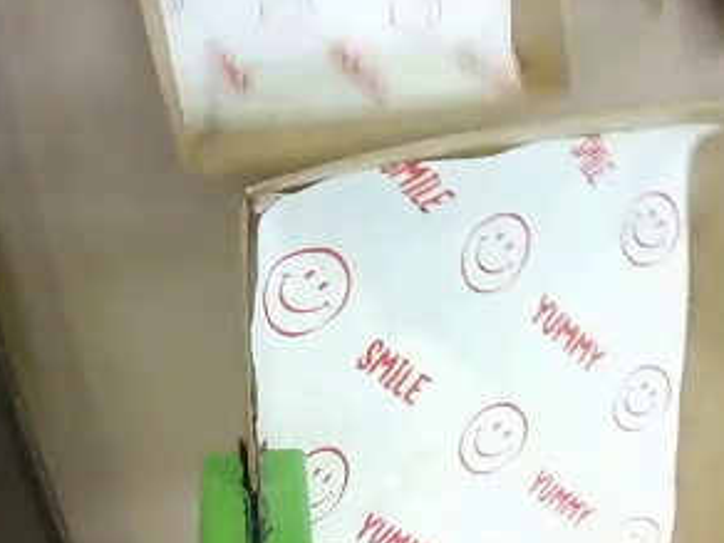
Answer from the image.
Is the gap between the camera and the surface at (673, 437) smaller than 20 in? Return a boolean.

True

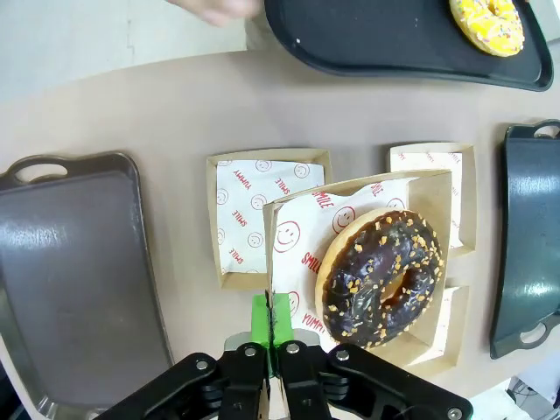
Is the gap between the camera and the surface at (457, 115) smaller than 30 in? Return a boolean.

True

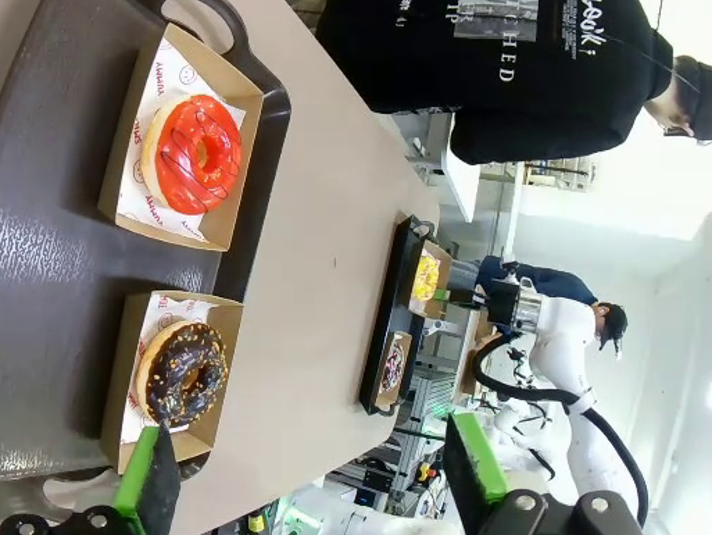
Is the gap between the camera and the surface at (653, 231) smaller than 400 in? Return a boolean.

True

